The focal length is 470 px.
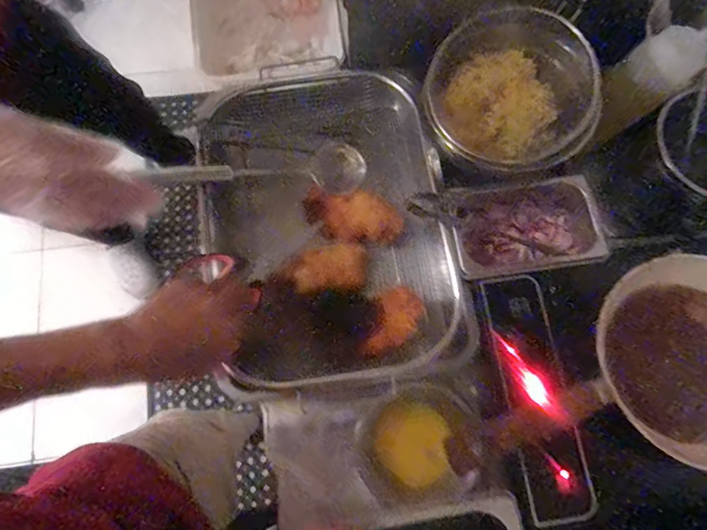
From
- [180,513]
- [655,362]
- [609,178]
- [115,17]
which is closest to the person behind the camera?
[180,513]

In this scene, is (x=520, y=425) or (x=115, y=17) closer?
(x=520, y=425)

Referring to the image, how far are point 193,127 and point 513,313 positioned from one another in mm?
435

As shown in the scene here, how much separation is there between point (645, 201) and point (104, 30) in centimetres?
189.5

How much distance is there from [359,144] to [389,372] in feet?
0.917

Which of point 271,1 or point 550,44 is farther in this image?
point 271,1

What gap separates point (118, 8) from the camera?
1.703 m

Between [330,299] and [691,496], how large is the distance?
0.396 meters

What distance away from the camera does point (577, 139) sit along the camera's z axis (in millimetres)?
508

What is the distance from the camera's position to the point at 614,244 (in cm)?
54.8

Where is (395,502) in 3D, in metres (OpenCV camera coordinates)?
(0.042, 0.237, 0.468)

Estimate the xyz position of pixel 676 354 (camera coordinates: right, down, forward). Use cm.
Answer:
(33.1, 9.2, 48.0)

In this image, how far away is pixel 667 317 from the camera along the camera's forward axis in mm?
483

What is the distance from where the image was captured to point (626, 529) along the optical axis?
1.427 feet

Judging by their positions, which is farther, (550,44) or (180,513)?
(550,44)

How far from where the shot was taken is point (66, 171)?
442mm

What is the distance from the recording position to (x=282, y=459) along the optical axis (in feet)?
1.680

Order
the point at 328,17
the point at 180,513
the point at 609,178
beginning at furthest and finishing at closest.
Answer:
1. the point at 328,17
2. the point at 609,178
3. the point at 180,513

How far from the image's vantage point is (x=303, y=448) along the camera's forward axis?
51.0 centimetres

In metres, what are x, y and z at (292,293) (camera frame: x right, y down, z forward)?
(-0.071, 0.033, 0.545)

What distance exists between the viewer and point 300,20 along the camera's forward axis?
2.232 feet

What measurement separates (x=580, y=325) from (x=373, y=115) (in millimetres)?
344

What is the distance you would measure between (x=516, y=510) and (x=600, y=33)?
52.1 centimetres
